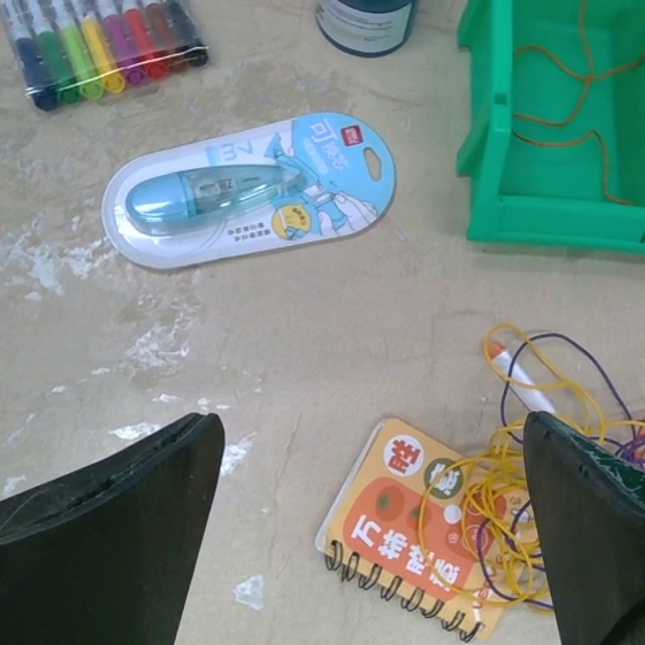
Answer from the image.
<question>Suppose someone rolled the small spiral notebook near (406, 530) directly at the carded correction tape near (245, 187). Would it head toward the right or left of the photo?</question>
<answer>left</answer>
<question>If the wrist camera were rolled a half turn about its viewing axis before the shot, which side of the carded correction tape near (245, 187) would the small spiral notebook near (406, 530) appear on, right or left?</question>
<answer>left</answer>
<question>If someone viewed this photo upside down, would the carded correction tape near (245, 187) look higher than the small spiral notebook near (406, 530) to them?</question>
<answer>no</answer>
